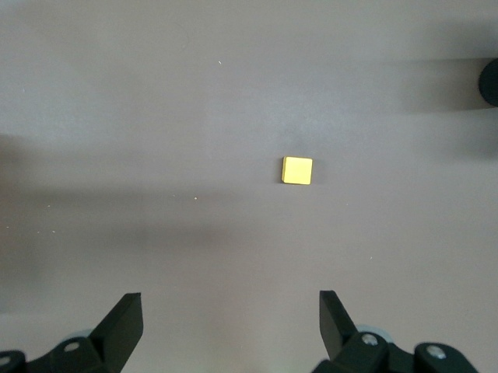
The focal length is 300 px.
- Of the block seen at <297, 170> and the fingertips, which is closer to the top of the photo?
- The block seen at <297, 170>.
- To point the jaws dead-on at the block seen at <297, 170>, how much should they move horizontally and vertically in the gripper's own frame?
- Right 10.2 cm, up 4.5 cm.
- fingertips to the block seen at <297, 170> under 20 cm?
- No.
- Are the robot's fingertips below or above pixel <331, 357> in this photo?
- Above.
